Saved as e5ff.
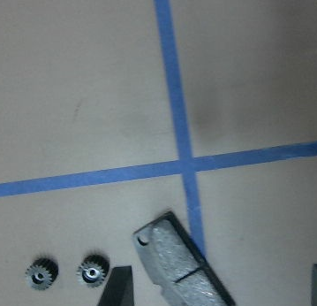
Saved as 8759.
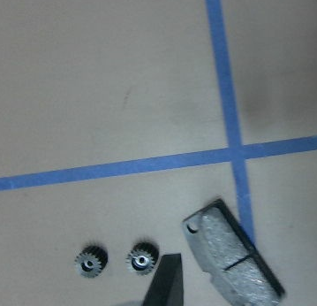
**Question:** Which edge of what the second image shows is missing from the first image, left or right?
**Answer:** left

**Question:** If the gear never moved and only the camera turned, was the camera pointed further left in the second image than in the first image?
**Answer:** yes

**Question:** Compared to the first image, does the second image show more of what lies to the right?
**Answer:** no

